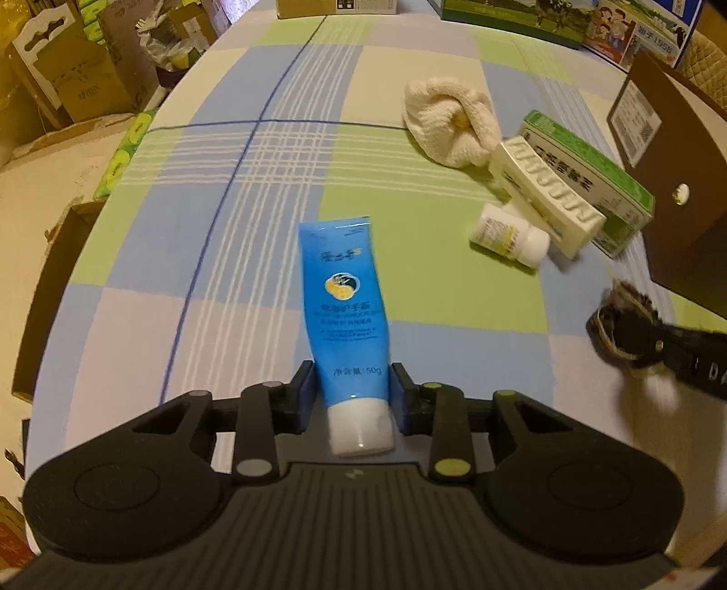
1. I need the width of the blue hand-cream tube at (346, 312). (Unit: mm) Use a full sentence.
In reality, the blue hand-cream tube at (346, 312) is 38 mm wide.
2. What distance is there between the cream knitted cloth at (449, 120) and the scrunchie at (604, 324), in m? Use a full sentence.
The direct distance between the cream knitted cloth at (449, 120) and the scrunchie at (604, 324) works out to 0.172 m.
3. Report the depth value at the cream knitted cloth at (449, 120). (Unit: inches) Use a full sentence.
From the lens, the cream knitted cloth at (449, 120) is about 8.3 in away.
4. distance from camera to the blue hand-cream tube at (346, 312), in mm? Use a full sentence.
The blue hand-cream tube at (346, 312) appears at a camera distance of 163 mm.
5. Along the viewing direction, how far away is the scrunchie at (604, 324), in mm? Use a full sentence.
The estimated depth of the scrunchie at (604, 324) from the camera is 172 mm.
